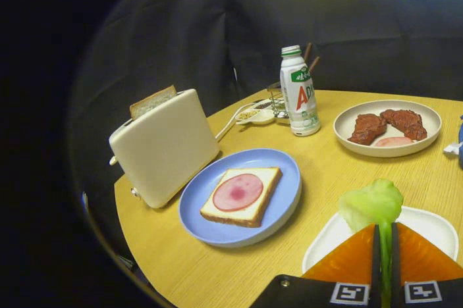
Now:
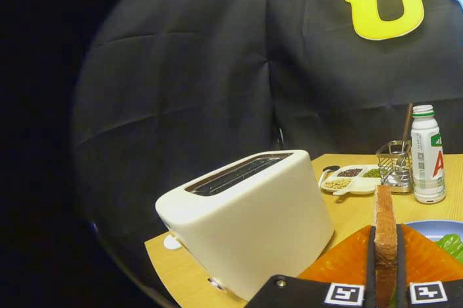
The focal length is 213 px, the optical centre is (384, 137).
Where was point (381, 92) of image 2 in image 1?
[309, 34]
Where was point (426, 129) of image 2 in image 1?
[288, 66]
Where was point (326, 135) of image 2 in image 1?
[265, 73]
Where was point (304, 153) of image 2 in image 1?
[191, 91]
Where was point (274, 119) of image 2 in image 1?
[228, 61]
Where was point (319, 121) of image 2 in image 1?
[261, 62]
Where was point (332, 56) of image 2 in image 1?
[274, 4]
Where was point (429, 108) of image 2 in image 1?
[297, 50]
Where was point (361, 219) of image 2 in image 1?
[243, 144]
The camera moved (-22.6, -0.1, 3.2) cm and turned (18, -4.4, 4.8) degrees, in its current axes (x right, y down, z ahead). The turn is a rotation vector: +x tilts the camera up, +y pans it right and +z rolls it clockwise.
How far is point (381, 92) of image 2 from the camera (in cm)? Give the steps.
Same point in image 1: (309, 34)
Lens distortion: too large to triangulate
Depth ≈ 71.1 cm
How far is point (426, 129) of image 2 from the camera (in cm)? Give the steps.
Same point in image 1: (288, 66)
Lens distortion: too large to triangulate
Depth ≈ 35.9 cm
